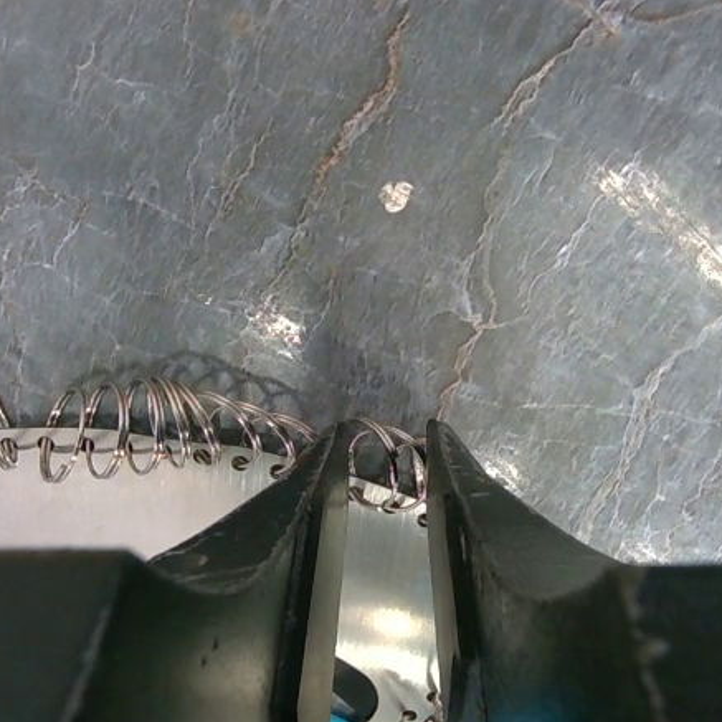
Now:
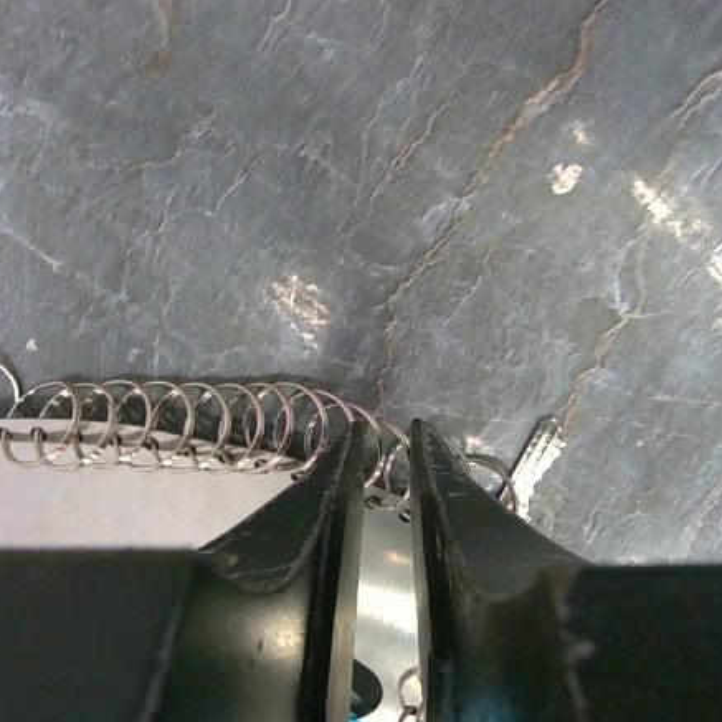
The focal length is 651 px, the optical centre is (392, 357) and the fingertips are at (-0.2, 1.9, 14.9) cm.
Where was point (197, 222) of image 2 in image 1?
[37, 275]
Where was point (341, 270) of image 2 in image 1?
[187, 309]
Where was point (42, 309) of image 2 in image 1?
out of view
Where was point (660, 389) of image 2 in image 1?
[527, 397]
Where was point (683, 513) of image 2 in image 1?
[571, 518]
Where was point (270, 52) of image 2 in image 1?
[81, 100]
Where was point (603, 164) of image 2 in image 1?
[432, 178]
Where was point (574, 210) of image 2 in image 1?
[410, 227]
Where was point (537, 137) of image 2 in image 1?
[362, 159]
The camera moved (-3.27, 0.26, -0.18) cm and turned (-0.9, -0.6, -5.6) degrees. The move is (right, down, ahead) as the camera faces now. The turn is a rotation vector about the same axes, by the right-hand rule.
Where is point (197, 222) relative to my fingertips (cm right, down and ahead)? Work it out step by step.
In image 1: (37, 275)
Lens distortion: small
Corrected for the turn = (37, 275) rotated by (0.9, 0.6, 5.6) degrees = (55, 231)
Shift in x = 55 − 197 = -142 px
Pixels from centre = 55 − 392 = -337 px
Depth = (focal length × move right − pixels from centre × move ahead) / shift = (651 × (-3.27) − (-337) × (-0.18)) / (-142) = (-2128.77 − 60.66) / (-142) = -2189.43 / (-142) = 15.4 cm
Right of the camera = (x − centre x) × depth / focal length = (197 − 392) × 15.4 / 651 = -4.6 cm
Down from the camera = (y − centre y) × depth / focal length = (222 − 357) × 15.4 / 651 = -3.2 cm
From the fingertips = (right, down, depth) − fingertips = (-4.6, -3.2, 15.4) − (-0.2, 1.9, 14.9) = (-4.4, -5.1, 0.5) cm
Would the fingertips close on that exact spot? no
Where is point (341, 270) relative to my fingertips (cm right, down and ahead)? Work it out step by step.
In image 1: (187, 309)
Lens distortion: small
Corrected for the turn = (187, 309) rotated by (0.9, 0.6, 5.6) degrees = (200, 279)
Shift in x = 200 − 341 = -141 px
Pixels from centre = 200 − 392 = -192 px
Depth = (focal length × move right − pixels from centre × move ahead) / shift = (651 × (-3.27) − (-192) × (-0.18)) / (-141) = (-2128.77 − 34.56) / (-141) = -2163.33 / (-141) = 15.3 cm
Right of the camera = (x − centre x) × depth / focal length = (341 − 392) × 15.3 / 651 = -1.2 cm
Down from the camera = (y − centre y) × depth / focal length = (270 − 357) × 15.3 / 651 = -2.0 cm
From the fingertips = (right, down, depth) − fingertips = (-1.2, -2.0, 15.3) − (-0.2, 1.9, 14.9) = (-1.0, -3.9, 0.4) cm
Would the fingertips close on that exact spot? no
